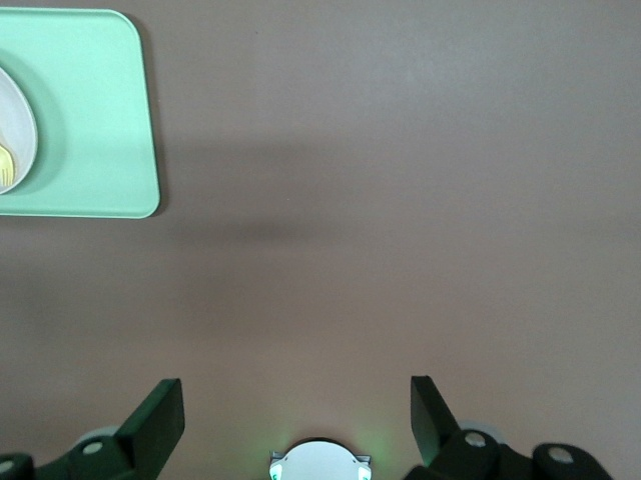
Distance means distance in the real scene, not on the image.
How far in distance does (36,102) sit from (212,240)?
0.964ft

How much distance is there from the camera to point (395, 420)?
26.73 inches

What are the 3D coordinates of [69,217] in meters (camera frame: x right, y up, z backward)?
(-0.376, 0.036, -0.571)

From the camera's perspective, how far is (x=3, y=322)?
0.638m

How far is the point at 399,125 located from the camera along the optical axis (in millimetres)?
510

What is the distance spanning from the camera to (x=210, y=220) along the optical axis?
565 mm

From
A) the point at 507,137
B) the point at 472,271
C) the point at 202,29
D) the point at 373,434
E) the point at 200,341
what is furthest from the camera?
the point at 373,434

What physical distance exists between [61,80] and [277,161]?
300 millimetres

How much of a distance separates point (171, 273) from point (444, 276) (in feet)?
1.363

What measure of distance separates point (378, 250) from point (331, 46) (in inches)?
11.08

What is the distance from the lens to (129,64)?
493 mm

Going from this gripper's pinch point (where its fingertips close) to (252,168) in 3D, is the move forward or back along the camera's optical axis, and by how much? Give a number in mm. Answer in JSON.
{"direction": "forward", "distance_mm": 373}

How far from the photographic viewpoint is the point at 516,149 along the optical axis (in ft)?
1.691

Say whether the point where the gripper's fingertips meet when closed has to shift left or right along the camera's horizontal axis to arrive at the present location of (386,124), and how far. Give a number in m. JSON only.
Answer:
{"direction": "right", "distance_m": 0.094}

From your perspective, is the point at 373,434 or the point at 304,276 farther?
the point at 373,434

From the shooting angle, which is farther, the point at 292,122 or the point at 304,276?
the point at 304,276

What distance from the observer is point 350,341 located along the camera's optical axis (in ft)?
2.054

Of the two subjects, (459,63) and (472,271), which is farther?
(472,271)

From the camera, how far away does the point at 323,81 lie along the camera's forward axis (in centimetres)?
49.5

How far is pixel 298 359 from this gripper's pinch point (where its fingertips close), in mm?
498

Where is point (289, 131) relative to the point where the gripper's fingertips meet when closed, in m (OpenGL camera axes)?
(-0.033, 0.207, -0.355)

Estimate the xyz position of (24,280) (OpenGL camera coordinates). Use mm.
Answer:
(-473, -62, -609)

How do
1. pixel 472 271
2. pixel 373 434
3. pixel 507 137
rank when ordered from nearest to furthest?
pixel 507 137, pixel 472 271, pixel 373 434

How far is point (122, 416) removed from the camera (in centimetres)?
69.9

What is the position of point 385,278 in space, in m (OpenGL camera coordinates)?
(0.094, -0.056, -0.586)

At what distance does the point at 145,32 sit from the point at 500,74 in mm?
450

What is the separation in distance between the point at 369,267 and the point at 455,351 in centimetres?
20.6
